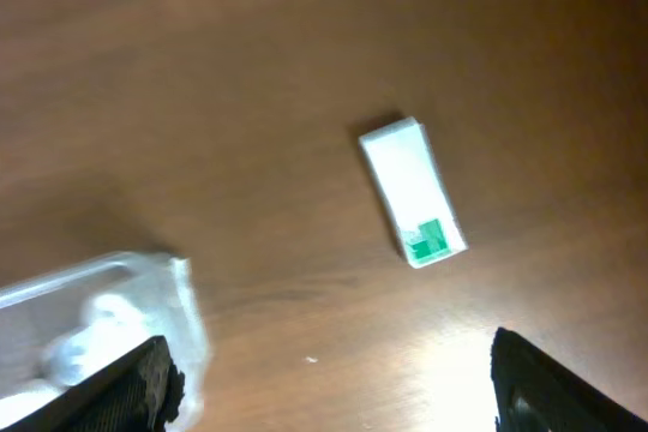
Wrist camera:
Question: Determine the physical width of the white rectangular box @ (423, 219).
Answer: Maybe 5.2cm.

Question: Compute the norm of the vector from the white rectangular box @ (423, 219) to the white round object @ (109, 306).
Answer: Approximately 29.9cm.

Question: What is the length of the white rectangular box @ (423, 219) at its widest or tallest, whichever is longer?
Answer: I make the white rectangular box @ (423, 219) about 12.5cm.

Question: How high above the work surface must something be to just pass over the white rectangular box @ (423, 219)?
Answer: It reaches 2.9cm.

